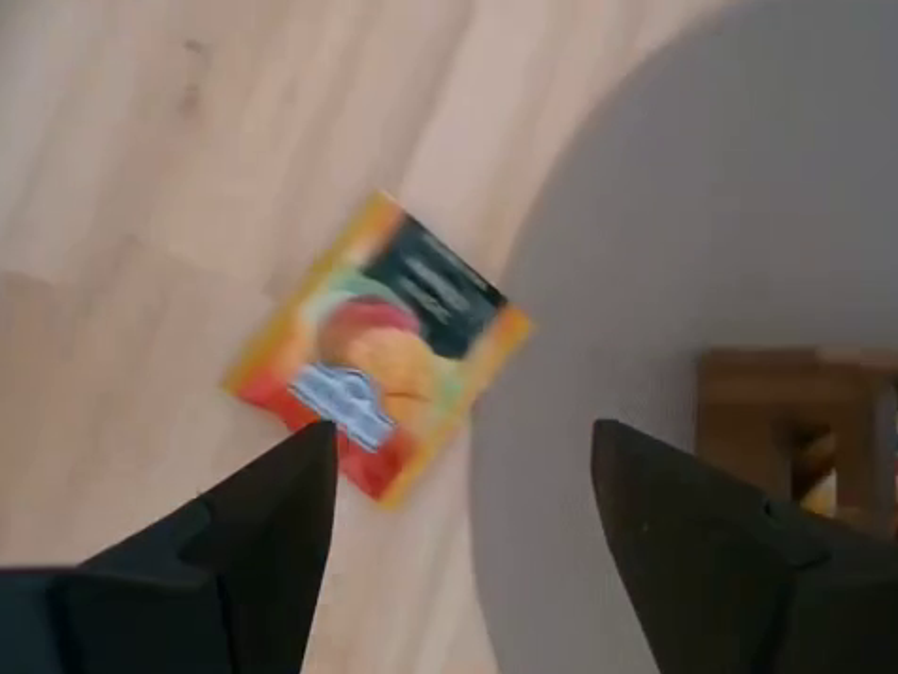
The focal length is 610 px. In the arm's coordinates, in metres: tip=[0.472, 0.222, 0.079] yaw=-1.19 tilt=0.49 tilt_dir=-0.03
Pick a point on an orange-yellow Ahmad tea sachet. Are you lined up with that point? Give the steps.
Orange-yellow Ahmad tea sachet: at (376, 355)
Where the gripper would land: (394, 431)
Gap right in the image ≈ -0.006 m
Gap up in the image ≈ 0.023 m
Image right, in the arm's axes = (cos(yaw), sin(yaw)) = (cos(-1.19), sin(-1.19)) = (0.372, -0.928)
Image up, in the arm's axes = (-sin(yaw), cos(yaw)) = (0.928, 0.372)
Move = gap right × image right + gap up × image up = -0.006 × (0.372, -0.928) + 0.023 × (0.928, 0.372) = (0.019, 0.014) m
Goal = tip + move = (0.472, 0.222) + (0.019, 0.014) = (0.491, 0.236) m
Distance to move = √(0.019² + 0.014²) = 0.024 m
Lined up (within 0.02 m)? 0.024 ≥ 0.02, so no
